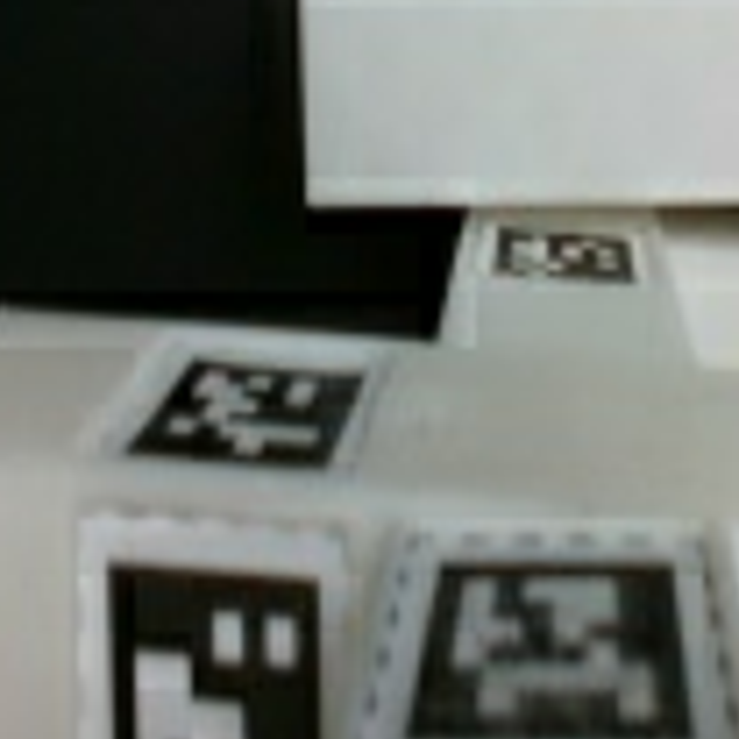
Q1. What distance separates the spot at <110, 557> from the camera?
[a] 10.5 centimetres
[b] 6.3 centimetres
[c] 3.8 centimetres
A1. a

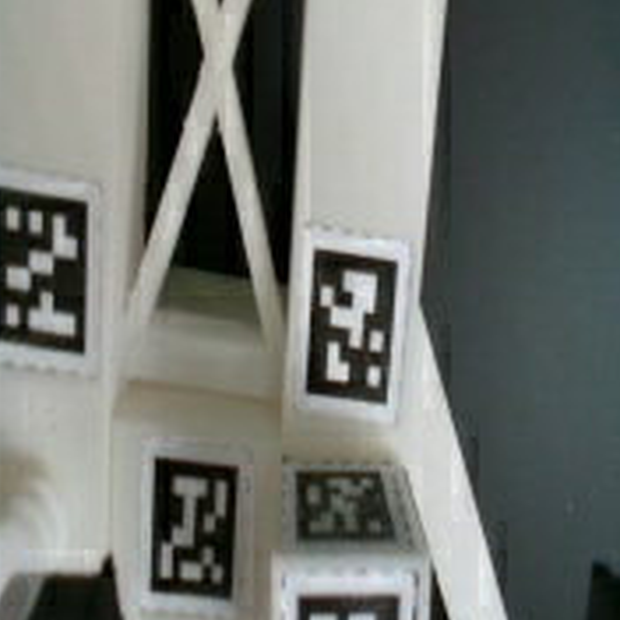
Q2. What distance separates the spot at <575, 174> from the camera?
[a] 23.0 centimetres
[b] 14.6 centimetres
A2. a

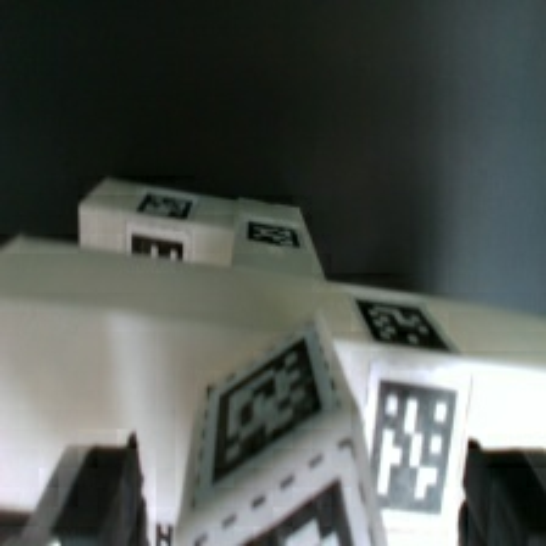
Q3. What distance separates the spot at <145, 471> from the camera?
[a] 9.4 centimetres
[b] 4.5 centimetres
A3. a

